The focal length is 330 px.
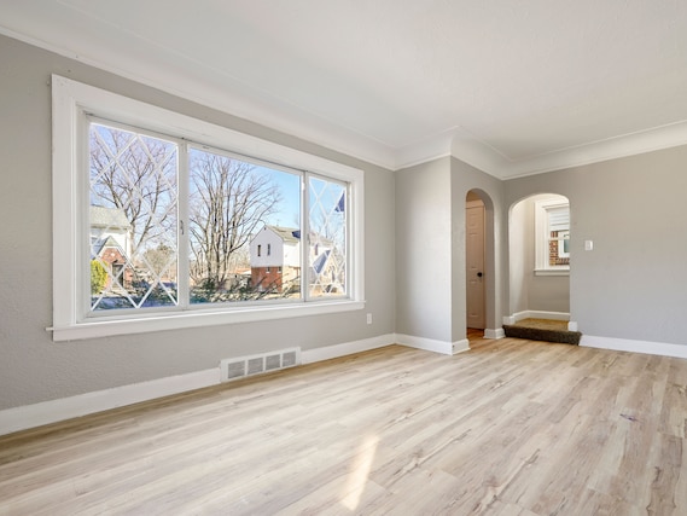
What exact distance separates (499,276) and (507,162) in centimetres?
167

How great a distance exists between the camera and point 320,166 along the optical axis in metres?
3.64

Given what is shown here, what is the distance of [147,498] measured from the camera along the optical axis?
1.42 metres

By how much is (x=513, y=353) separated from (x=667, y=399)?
150 centimetres

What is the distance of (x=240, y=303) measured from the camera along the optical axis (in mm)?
3105

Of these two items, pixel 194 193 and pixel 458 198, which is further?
pixel 458 198

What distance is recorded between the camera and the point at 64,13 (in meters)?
2.05

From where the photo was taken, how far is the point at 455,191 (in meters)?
3.92

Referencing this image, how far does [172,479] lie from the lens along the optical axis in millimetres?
1555

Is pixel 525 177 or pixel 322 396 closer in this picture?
pixel 322 396

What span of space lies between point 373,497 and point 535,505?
66 centimetres

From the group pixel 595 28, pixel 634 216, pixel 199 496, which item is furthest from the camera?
pixel 634 216

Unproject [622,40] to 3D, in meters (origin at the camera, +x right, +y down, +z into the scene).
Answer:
(1.89, -1.47, 2.15)

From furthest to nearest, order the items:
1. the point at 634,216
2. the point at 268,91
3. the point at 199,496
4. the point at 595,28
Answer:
the point at 634,216 → the point at 268,91 → the point at 595,28 → the point at 199,496

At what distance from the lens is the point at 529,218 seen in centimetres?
597

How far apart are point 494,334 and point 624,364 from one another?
5.03 feet

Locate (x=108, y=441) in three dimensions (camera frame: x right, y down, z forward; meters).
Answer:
(-1.32, 1.03, 1.90)

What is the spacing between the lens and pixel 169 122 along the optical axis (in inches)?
103

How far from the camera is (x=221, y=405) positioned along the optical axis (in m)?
2.39

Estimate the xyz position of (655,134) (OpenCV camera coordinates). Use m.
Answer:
(3.54, -1.40, 3.59)

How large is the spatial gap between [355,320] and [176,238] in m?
2.11

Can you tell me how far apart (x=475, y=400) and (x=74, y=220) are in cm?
306

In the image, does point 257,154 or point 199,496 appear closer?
point 199,496
